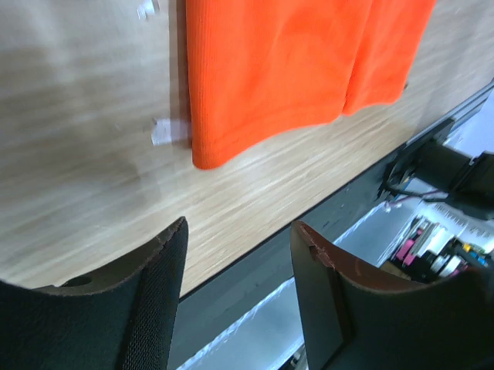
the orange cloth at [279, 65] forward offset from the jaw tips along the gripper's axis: 62 millimeters.
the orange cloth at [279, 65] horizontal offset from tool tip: Right by 20 millimeters.
